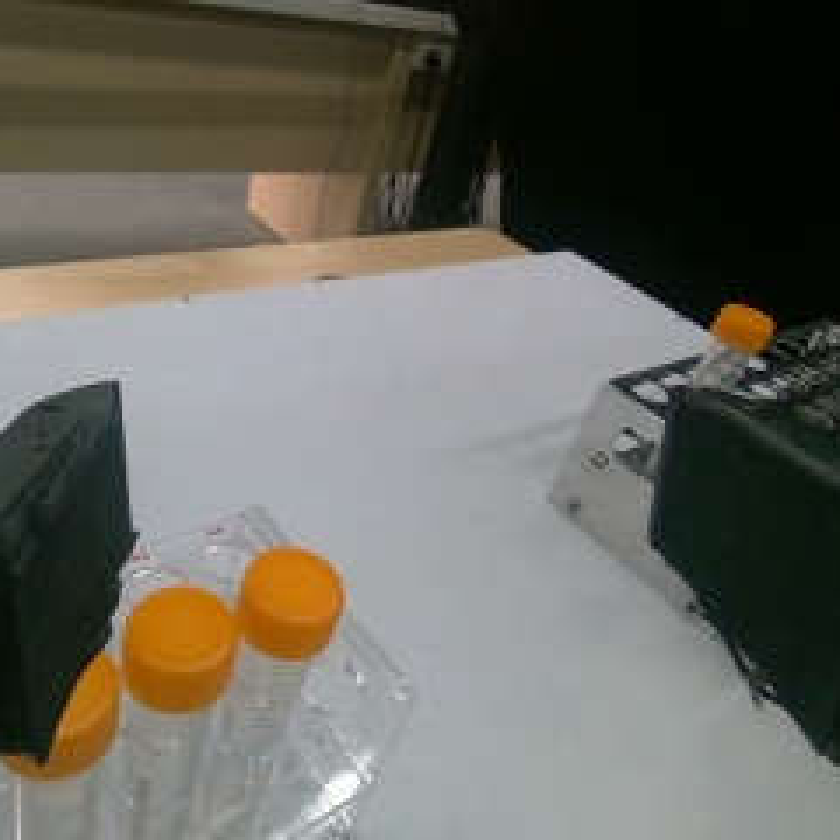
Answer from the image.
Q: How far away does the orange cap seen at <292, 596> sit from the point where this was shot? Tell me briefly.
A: The range from the camera to the orange cap seen at <292, 596> is 6 in.
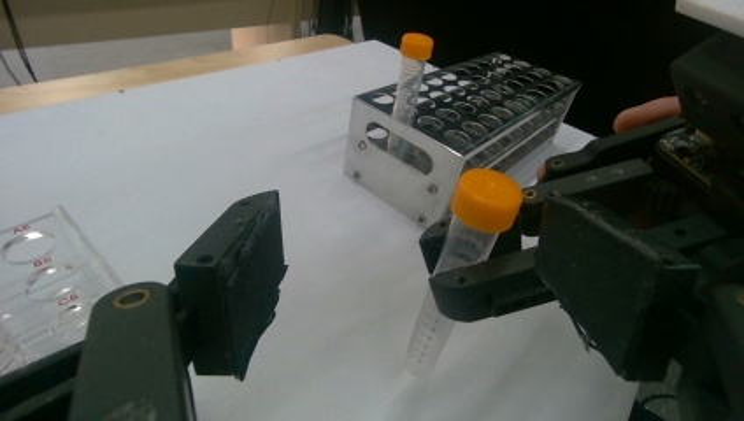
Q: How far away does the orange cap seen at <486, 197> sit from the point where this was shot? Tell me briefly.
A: The range from the camera to the orange cap seen at <486, 197> is 5 in.
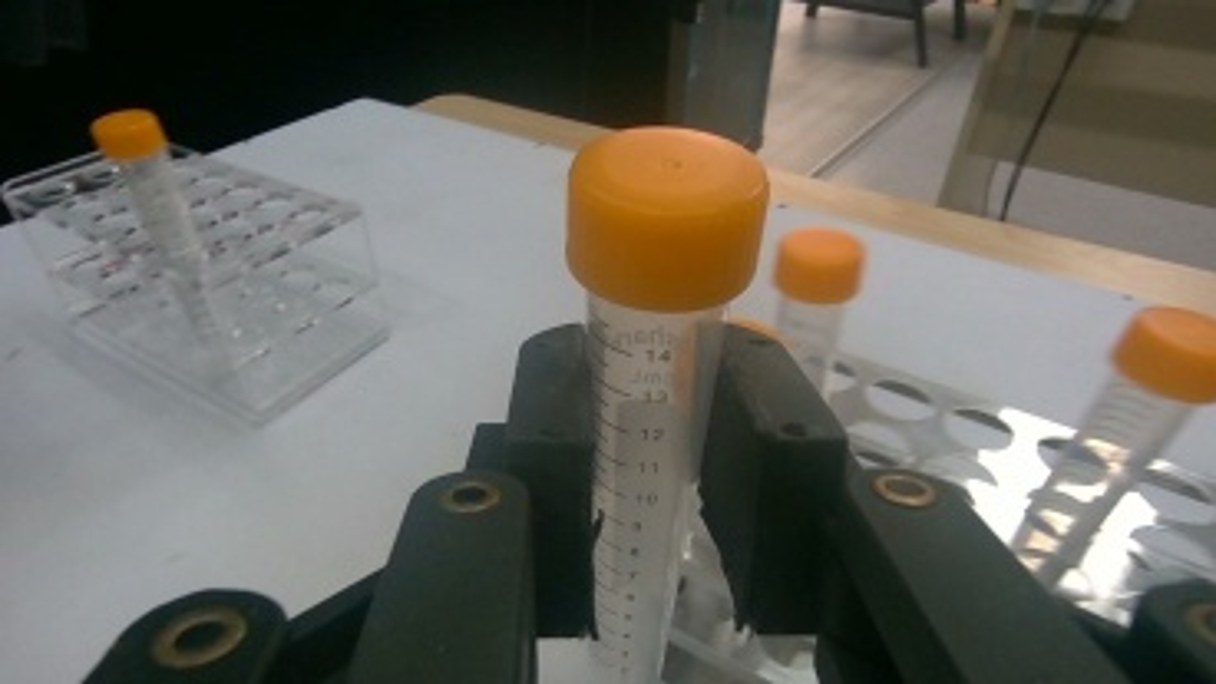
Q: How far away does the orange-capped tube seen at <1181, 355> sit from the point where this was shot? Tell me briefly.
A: The range from the camera to the orange-capped tube seen at <1181, 355> is 5 in.
